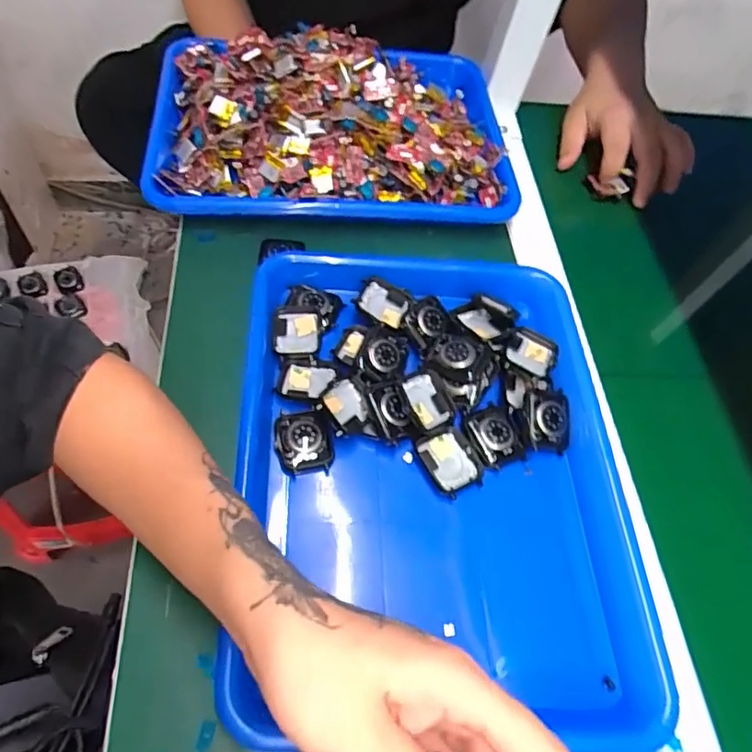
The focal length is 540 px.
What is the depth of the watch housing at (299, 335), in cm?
42.3
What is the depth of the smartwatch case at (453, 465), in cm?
37.5
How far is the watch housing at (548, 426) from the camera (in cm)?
39.1
